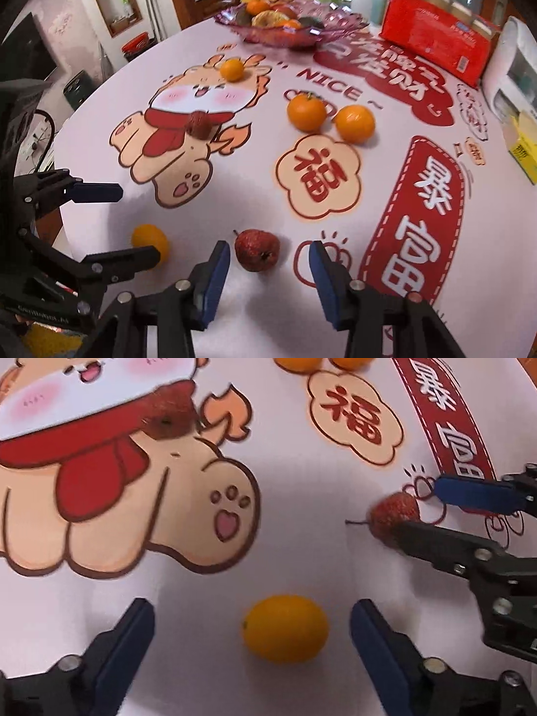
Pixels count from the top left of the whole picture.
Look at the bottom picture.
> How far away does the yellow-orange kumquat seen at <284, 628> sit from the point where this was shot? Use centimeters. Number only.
11.5
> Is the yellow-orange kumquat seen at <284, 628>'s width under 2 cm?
no
